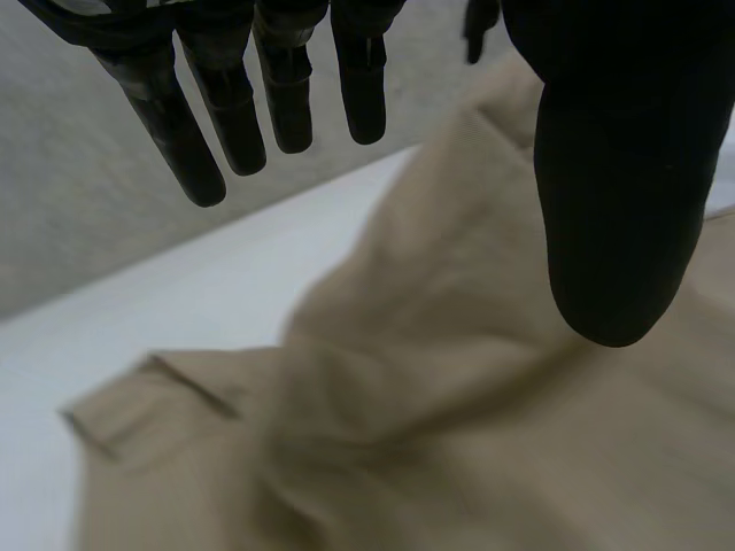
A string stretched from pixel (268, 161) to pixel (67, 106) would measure 29.1 centimetres.
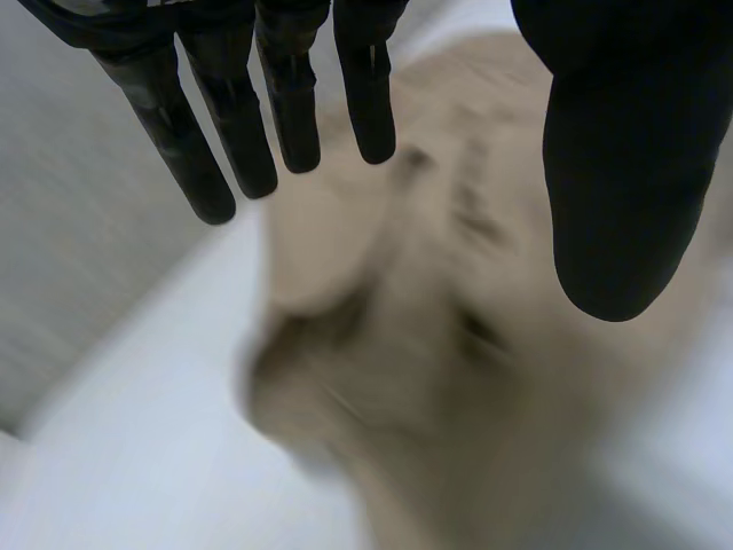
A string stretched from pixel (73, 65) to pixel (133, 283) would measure 31.0 centimetres.
